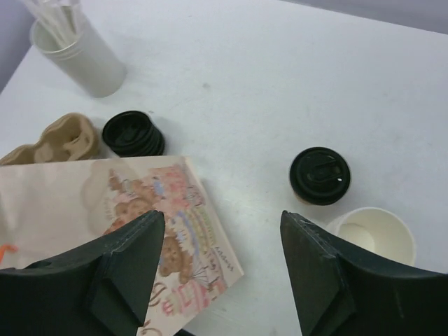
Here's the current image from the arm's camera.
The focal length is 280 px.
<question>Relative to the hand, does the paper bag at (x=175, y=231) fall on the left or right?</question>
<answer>left</answer>
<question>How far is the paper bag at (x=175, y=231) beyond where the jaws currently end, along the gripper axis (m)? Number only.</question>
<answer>0.087</answer>
